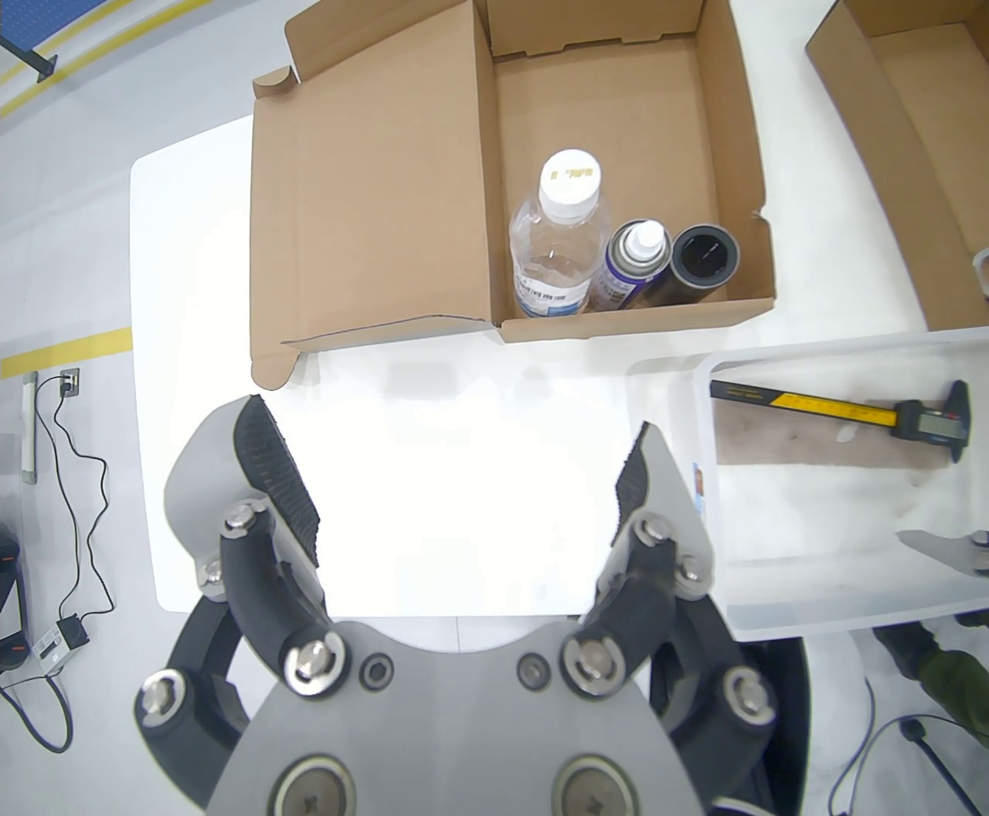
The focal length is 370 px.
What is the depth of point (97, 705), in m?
1.35
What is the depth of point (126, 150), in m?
1.43
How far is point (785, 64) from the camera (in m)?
0.32
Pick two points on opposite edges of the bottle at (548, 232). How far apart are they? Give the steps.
Physical span ~ 6.3 cm
Opposite edges: (510, 232), (610, 232)
Span in the image = 610 - 510 = 100 px
